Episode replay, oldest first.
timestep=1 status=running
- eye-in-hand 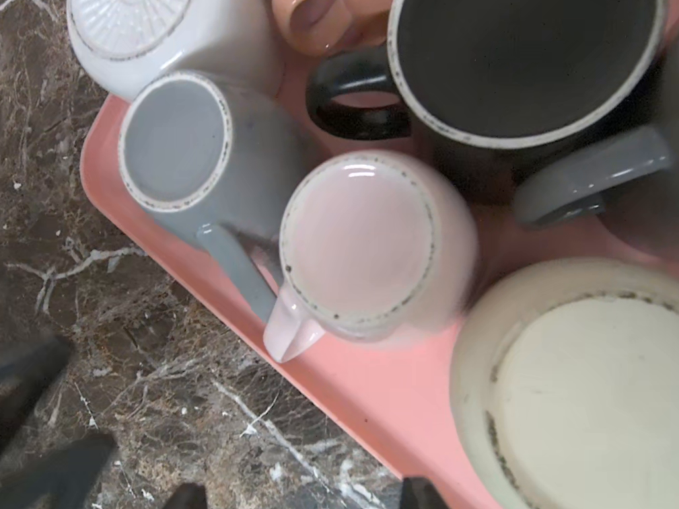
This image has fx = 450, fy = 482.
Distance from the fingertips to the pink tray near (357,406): 15.4cm.
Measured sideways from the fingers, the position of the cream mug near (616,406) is 8.7cm right.
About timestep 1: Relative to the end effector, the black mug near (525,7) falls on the right.
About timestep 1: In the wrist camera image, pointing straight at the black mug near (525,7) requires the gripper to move up.
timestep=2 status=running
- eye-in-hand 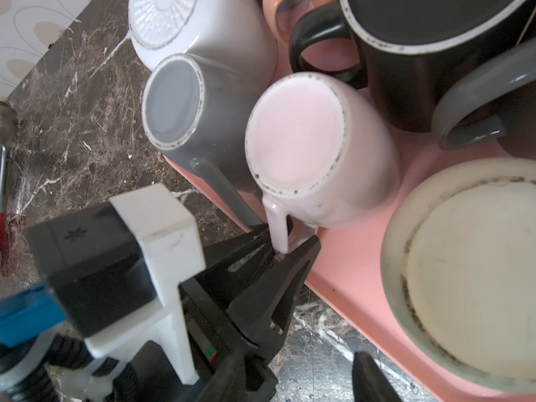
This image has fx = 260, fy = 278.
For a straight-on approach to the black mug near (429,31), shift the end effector 5.2cm right and 10.3cm up.
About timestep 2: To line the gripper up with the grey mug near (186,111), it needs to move 5.9cm left.
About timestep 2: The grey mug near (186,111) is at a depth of 13.9cm.
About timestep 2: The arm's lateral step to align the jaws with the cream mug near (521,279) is 7.5cm right.
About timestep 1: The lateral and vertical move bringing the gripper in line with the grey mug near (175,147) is 4.8cm left and 4.0cm up.
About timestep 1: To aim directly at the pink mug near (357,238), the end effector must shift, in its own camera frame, up.
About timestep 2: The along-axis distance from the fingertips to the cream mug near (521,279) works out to 0.6cm.
